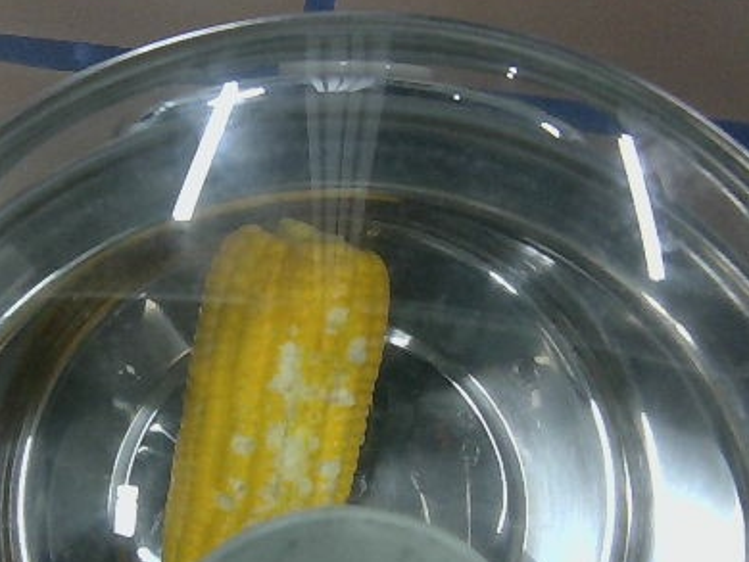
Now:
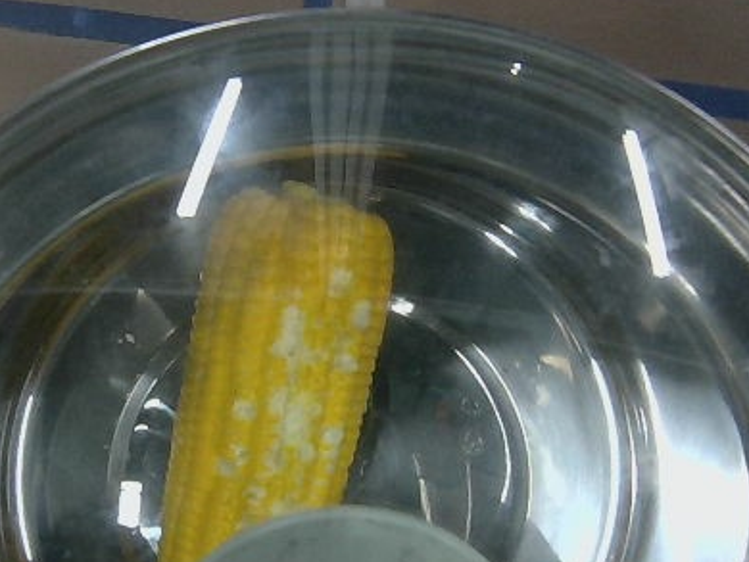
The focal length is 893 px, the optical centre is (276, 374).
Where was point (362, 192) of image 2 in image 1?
[357, 227]
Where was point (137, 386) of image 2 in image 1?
[137, 417]
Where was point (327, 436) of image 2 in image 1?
[324, 470]
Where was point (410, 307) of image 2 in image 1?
[407, 340]
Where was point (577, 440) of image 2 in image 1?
[574, 470]
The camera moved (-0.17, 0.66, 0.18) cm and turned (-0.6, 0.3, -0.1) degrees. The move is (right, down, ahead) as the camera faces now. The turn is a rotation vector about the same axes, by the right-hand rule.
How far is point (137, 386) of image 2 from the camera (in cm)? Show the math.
Same point in image 1: (137, 417)
Lens distortion: small
Corrected for the turn = (137, 417) rotated by (0.6, -0.3, 0.1) degrees = (132, 407)
Disparity in y = 407 - 386 = 21 px
Pixels from centre = 407 - 374 = 33 px
Depth = (focal length × move down - pixels from centre × move ahead) / disparity = (893 × 0.66 - 33 × 0.18) / 21 = (589.38 - 5.94) / 21 = 583.44 / 21 = 27.8 cm
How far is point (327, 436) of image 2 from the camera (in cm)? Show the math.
Same point in image 1: (324, 470)
Lens distortion: small
Corrected for the turn = (324, 470) rotated by (0.6, -0.3, 0.1) degrees = (319, 461)
Disparity in y = 461 - 436 = 25 px
Pixels from centre = 461 - 374 = 87 px
Depth = (focal length × move down - pixels from centre × move ahead) / disparity = (893 × 0.66 - 87 × 0.18) / 25 = (589.38 - 15.66) / 25 = 573.72 / 25 = 22.9 cm
